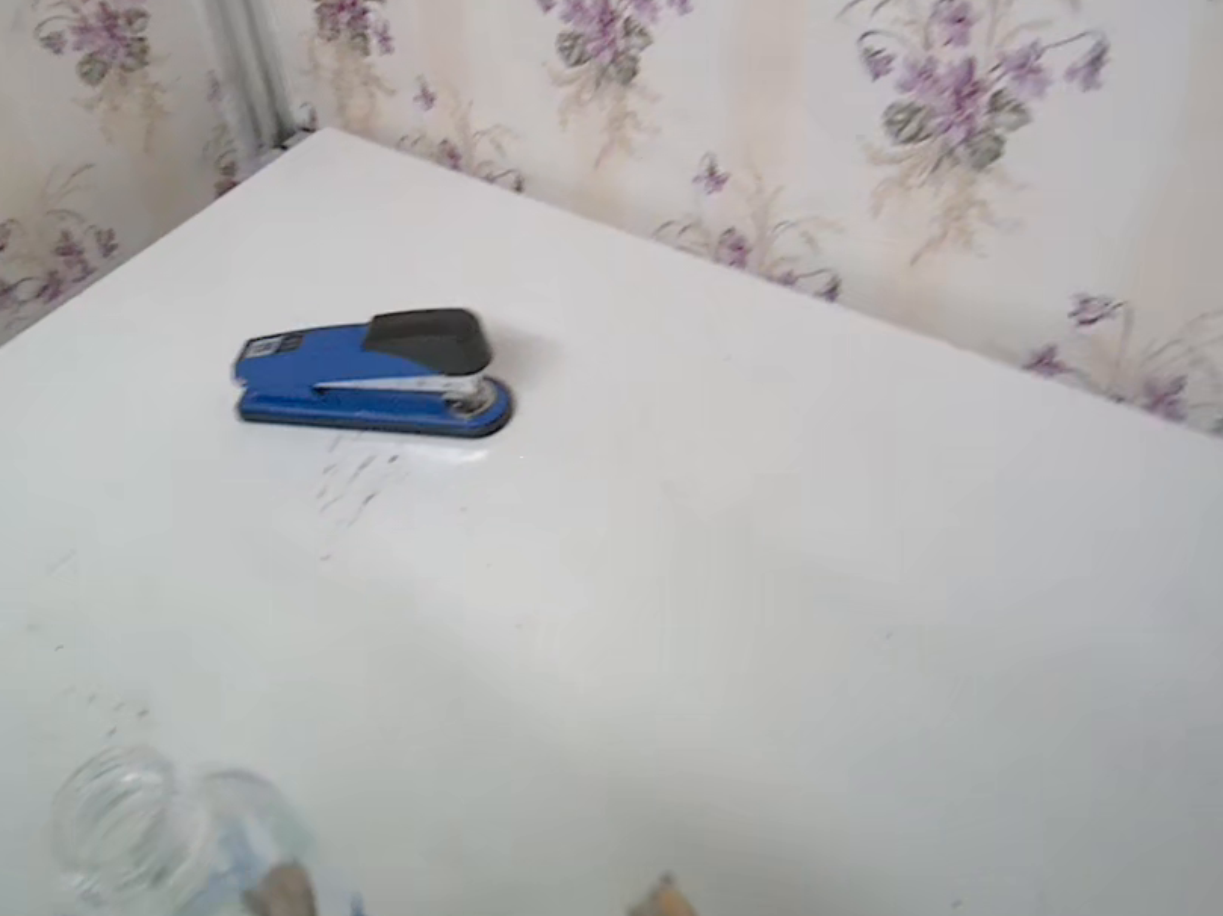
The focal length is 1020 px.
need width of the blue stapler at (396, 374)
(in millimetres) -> 57 mm
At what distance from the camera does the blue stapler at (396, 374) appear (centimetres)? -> 53.5 cm
